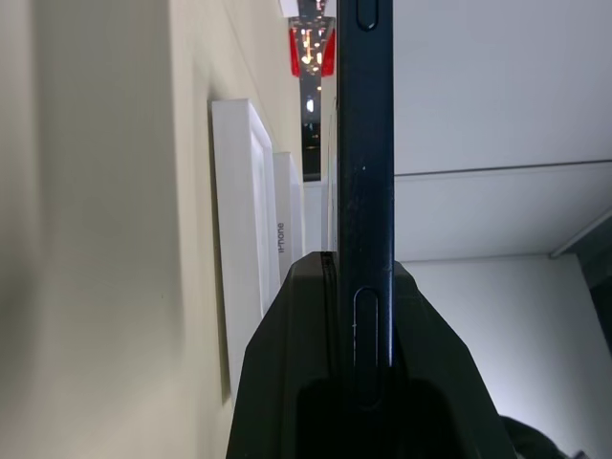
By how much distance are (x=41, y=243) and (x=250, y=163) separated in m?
0.155

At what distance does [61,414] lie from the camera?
3.76 inches

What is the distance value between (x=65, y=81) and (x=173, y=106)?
0.227 feet

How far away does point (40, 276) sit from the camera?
0.299ft

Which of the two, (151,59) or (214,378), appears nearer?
(151,59)

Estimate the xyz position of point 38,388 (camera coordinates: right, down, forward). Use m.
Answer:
(-0.064, 0.038, 0.089)

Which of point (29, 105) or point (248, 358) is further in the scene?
point (29, 105)

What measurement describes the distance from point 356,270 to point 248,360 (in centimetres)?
2.3

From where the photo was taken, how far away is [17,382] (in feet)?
0.274

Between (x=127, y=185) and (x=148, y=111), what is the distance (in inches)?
1.39

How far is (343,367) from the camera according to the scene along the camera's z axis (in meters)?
0.060

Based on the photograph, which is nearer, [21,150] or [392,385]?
[392,385]

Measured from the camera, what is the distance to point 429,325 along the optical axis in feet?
0.221

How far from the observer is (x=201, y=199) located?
203mm

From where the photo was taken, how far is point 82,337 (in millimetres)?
104

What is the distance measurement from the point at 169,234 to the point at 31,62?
80 mm

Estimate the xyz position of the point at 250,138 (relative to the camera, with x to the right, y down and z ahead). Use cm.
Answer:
(-3.5, -5.6, 23.2)

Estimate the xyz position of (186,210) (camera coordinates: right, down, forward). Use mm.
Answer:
(-57, -9, 179)

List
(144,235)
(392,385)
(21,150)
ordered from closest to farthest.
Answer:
(392,385), (21,150), (144,235)

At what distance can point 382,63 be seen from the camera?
0.062 meters

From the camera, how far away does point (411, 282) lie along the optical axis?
0.249 feet

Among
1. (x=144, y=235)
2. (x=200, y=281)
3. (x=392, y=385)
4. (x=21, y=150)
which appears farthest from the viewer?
(x=200, y=281)

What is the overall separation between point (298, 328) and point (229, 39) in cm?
26.7
